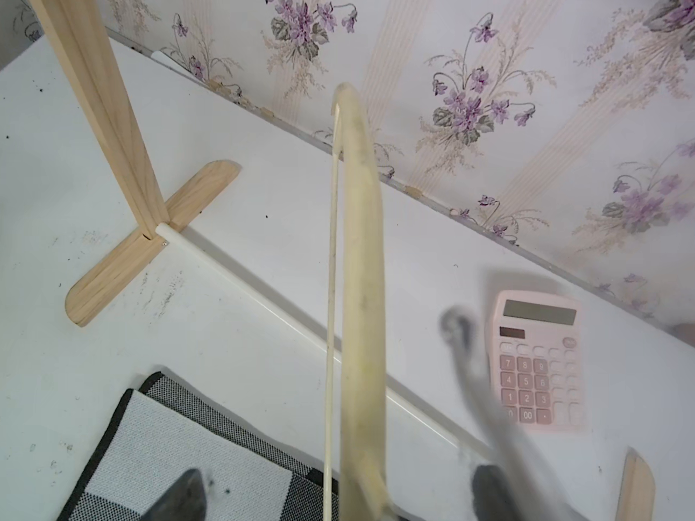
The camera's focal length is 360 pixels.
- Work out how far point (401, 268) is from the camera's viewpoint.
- 0.452 m, roughly.
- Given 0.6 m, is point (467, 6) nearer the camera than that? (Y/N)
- Y
